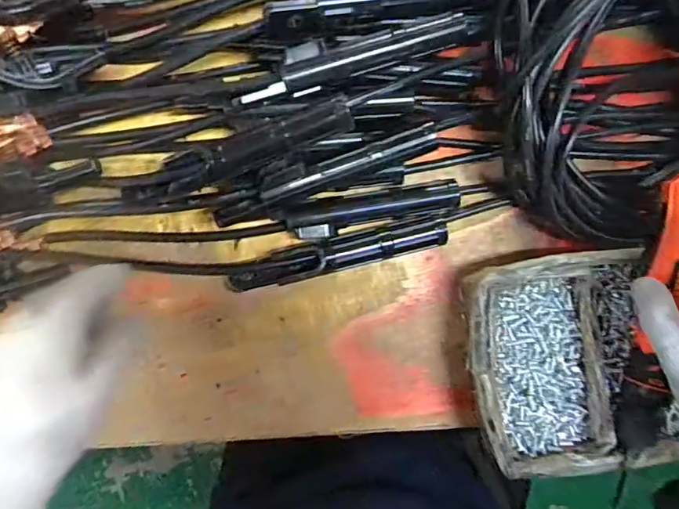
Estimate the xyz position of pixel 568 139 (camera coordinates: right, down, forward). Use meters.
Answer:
(0.192, -0.096, 0.437)

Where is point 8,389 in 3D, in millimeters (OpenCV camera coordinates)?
(-192, 79, 304)

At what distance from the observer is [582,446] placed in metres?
0.448

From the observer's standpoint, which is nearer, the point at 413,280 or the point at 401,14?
the point at 401,14

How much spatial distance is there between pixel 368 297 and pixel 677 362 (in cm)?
24.1

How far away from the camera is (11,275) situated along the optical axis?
425 millimetres

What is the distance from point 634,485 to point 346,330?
10.91 inches

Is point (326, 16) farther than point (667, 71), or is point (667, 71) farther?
point (667, 71)

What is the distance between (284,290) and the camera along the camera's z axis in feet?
1.515

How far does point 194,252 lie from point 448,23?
0.918 ft

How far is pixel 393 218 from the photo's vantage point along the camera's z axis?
464 mm

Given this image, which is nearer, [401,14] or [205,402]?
[401,14]

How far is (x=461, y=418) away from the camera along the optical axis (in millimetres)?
474

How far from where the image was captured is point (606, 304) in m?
0.464

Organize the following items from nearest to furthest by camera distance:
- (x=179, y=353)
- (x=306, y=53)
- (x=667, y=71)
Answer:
(x=306, y=53) → (x=179, y=353) → (x=667, y=71)

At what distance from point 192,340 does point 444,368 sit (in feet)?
0.747

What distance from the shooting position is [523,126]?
0.412 metres

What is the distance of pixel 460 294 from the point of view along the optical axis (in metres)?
0.489

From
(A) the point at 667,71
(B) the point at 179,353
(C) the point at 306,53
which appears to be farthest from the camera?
(A) the point at 667,71

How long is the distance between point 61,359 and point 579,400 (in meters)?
0.410

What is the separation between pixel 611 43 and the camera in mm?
557

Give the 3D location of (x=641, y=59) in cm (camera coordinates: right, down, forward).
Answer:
(30.8, -20.0, 53.4)

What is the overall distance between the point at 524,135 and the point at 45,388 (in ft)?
1.246
